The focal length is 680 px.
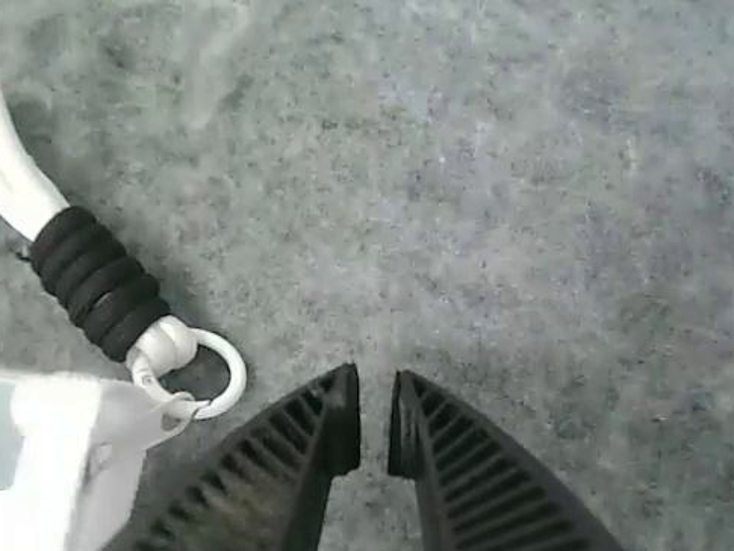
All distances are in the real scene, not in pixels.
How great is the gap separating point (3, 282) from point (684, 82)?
189mm

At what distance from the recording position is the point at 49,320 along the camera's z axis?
18.0 cm

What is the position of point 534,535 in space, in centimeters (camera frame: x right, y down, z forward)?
(2.4, 3.6, 9.5)

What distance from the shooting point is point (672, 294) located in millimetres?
168

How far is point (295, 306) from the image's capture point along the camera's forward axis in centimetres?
17.4

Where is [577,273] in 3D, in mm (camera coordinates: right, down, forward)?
(54, -1, 171)

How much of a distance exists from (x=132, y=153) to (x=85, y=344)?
5.1 cm

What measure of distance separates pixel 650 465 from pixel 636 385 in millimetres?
19

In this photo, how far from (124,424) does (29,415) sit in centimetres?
1.8

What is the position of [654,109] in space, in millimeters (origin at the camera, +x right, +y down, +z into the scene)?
(79, -45, 182)

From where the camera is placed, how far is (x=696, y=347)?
16.4 centimetres

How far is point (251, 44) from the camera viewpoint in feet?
0.633

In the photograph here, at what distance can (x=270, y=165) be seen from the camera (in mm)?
184

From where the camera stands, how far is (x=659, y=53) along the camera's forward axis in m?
0.187

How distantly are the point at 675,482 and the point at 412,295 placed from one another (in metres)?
0.076

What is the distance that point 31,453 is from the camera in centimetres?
14.4

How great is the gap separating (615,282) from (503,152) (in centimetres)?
4.5

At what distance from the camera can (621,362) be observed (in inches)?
6.45
